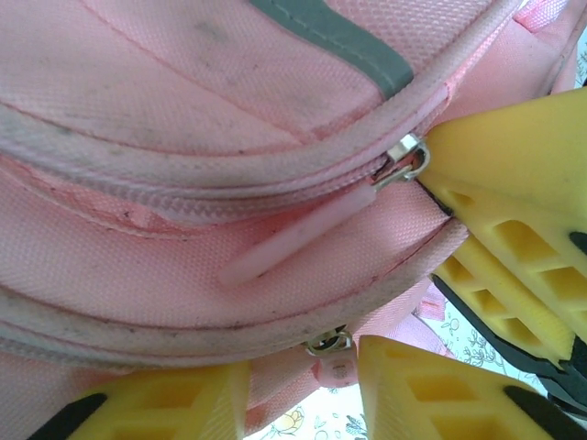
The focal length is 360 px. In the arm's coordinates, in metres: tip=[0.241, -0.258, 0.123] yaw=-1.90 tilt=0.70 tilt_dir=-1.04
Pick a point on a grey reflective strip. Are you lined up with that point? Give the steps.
Grey reflective strip: at (339, 37)
Going straight down, the gripper lands at: (303, 351)
Error right in the image: about -0.005 m, after correcting for the viewing angle (in raw pixels, the point is right of the landing spot)
Error up in the image: about 0.070 m
Image right, in the arm's axes = (cos(yaw), sin(yaw)) = (cos(-1.90), sin(-1.90)) = (-0.323, -0.946)
Image up, in the arm's axes = (-sin(yaw), cos(yaw)) = (0.946, -0.323)
Move = error right * image right + error up * image up = -0.005 * (-0.323, -0.946) + 0.070 * (0.946, -0.323) = (0.068, -0.018) m
Goal = tip + move = (0.241, -0.258) + (0.068, -0.018) = (0.309, -0.276) m
Length of the move = sqrt(0.068^2 + (-0.018)^2) = 0.070 m
Lined up (within 0.02 m)? 0.070 >= 0.02, so no
